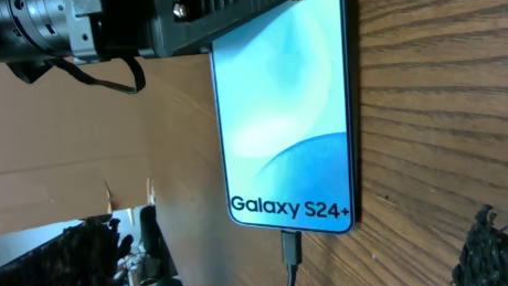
What's the spacing between the jaw tips and the phone? Tell me briefly.
It's 11.1 cm.
